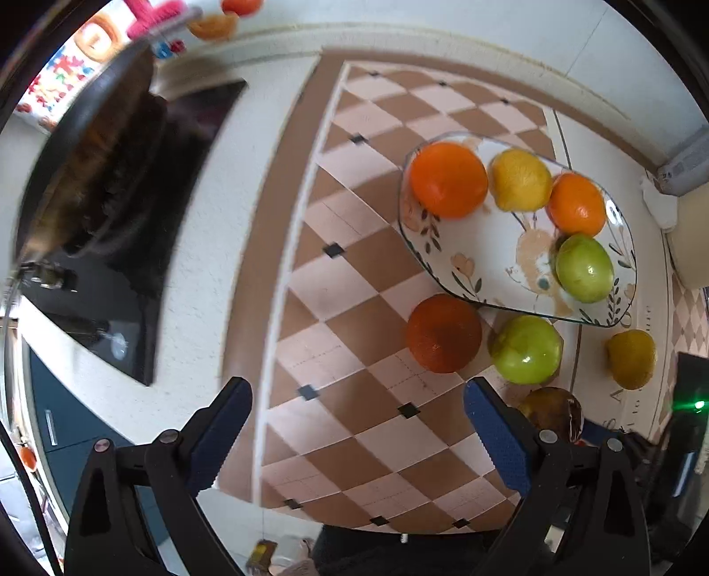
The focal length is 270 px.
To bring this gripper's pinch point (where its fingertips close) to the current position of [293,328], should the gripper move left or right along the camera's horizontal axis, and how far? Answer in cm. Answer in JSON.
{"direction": "left", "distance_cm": 5.2}

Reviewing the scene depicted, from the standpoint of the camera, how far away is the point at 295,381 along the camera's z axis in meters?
0.216

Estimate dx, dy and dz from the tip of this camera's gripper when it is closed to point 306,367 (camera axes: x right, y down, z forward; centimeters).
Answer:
(-4.1, 2.0, 8.6)

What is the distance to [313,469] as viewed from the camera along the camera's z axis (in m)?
0.206

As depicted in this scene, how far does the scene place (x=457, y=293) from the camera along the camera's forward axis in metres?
0.188

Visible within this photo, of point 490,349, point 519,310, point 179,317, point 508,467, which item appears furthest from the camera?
point 179,317

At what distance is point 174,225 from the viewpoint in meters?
0.237

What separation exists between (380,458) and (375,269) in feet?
0.531

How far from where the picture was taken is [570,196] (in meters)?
0.169

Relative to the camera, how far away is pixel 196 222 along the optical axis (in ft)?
0.786

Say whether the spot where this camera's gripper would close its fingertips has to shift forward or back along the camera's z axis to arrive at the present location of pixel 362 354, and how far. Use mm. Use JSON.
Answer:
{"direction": "forward", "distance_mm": 85}

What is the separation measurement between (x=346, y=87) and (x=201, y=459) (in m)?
0.353

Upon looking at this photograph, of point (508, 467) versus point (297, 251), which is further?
point (297, 251)

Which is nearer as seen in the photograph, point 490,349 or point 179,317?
point 490,349

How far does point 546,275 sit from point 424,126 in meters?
0.191

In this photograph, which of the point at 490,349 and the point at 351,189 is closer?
the point at 490,349

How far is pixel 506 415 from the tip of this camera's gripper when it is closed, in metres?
0.075

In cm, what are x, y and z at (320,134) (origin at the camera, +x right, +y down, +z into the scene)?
(-3.7, -17.2, 24.1)

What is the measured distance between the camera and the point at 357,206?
22.9 cm

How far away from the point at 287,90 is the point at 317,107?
0.202 feet

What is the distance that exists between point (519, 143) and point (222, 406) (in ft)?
1.141

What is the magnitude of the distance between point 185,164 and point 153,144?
53mm

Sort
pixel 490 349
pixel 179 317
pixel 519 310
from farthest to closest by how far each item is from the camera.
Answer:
pixel 179 317
pixel 490 349
pixel 519 310

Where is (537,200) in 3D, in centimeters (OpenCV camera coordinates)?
(14.6, -8.1, 17.3)

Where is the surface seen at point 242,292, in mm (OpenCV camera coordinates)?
(-102, -7, 227)

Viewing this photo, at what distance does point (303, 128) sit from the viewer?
0.243 m

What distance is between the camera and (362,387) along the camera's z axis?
0.212 meters
